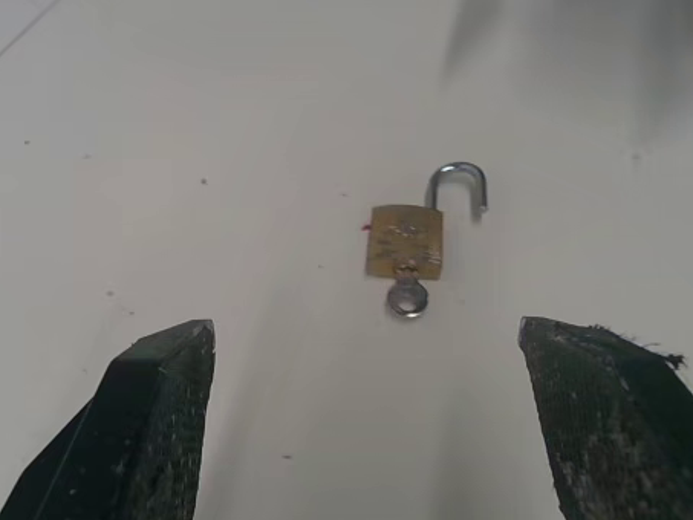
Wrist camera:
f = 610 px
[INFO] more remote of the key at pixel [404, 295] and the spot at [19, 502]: The key at pixel [404, 295].
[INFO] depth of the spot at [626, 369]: 7.5 cm.
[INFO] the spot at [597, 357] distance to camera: 7.9 cm.
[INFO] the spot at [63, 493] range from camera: 5.9 cm.
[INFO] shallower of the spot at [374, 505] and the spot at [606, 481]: The spot at [606, 481].
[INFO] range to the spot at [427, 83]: 25.3 cm.
